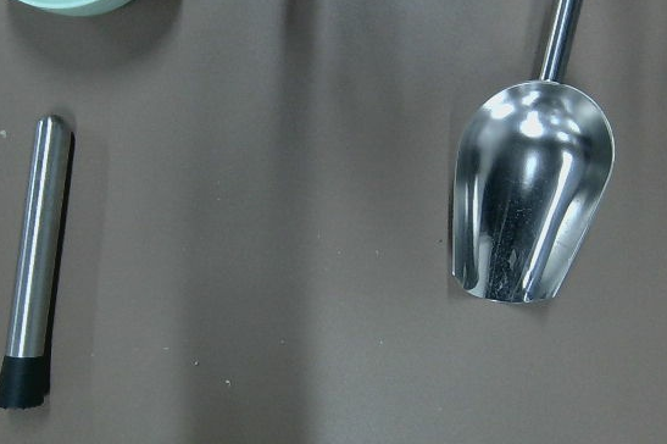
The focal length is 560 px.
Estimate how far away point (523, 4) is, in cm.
39.9
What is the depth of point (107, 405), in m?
0.41
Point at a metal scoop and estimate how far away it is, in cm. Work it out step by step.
Position in the image: (537, 146)
Edge pixels: (489, 99), (612, 147)
Span in pixels = sqrt((612 - 489)^2 + (147 - 99)^2) = 132 px
True span: about 8.1 cm
Distance = focal length * true span / span in pixels = 560 * 8.1 / 132 = 34.4 cm
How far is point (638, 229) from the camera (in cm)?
38.8
